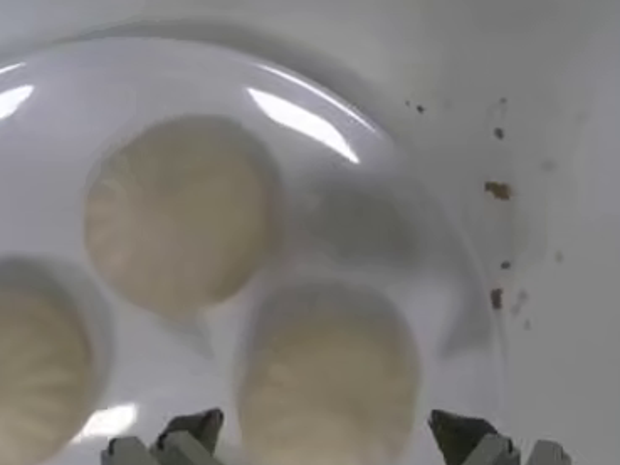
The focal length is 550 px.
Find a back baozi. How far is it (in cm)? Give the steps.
Position in the image: (326, 381)
Endpoints: (239, 391), (417, 391)
Apparent size = 417 - 239 = 178 px
Actual size ≈ 8.4 cm
Depth = focal length · actual size / apparent size = 550 · 8.4 / 178 = 26.0 cm
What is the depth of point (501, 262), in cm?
27.5
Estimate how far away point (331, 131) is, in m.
0.249
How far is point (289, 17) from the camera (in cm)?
26.4
